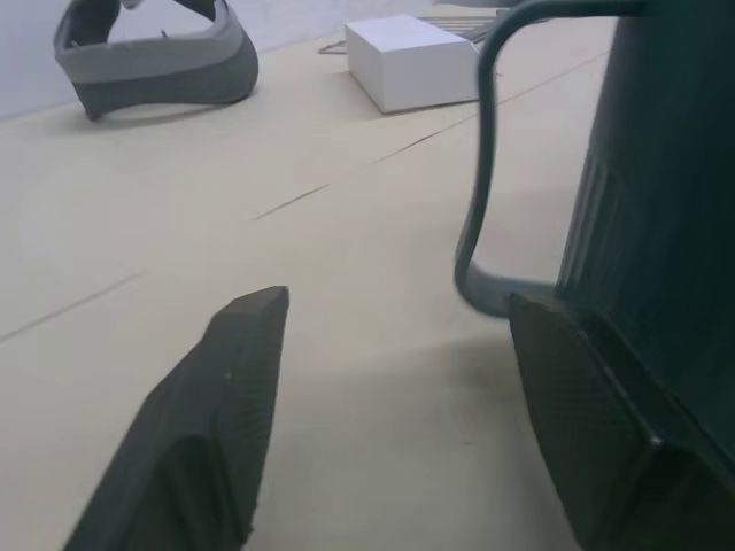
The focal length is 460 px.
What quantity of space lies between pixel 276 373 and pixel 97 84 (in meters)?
0.378

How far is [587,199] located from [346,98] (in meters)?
0.308

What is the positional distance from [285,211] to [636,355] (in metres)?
0.181

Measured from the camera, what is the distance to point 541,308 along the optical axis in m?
0.084

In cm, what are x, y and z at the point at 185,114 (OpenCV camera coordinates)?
(-15.4, -13.9, 38.5)

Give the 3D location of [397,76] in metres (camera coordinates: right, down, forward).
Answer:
(0.022, -0.137, 0.307)

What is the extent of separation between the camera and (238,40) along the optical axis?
361 mm

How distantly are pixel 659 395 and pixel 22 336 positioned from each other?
7.74 inches

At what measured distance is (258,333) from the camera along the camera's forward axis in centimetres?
7.5

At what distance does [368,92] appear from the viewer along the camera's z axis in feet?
1.184

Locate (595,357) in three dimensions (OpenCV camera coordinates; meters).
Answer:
(0.033, 0.012, 0.065)

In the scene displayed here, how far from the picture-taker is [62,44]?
1.162 feet

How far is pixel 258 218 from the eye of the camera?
220 mm

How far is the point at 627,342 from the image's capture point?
0.068 m

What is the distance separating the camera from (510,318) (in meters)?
0.102

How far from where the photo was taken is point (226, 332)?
72 millimetres

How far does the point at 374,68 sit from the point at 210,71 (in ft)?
0.447
